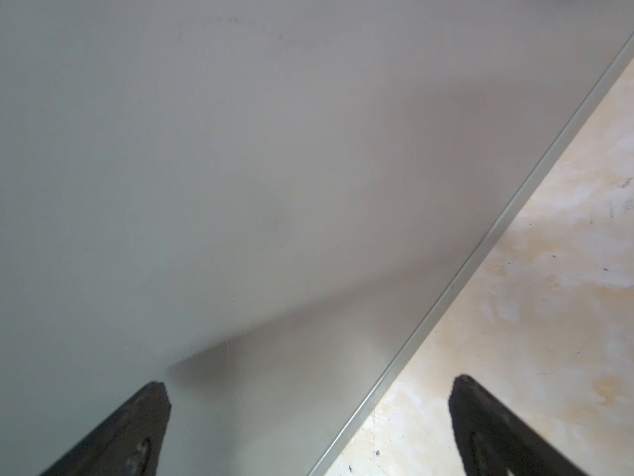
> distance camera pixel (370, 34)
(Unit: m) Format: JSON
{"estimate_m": 0.085}
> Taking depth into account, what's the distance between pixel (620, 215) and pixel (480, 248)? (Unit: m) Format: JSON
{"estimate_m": 0.079}
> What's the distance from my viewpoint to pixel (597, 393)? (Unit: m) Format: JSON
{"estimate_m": 0.169}
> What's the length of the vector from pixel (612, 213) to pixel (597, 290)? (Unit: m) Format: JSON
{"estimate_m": 0.048}
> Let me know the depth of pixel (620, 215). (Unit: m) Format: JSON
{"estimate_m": 0.186}
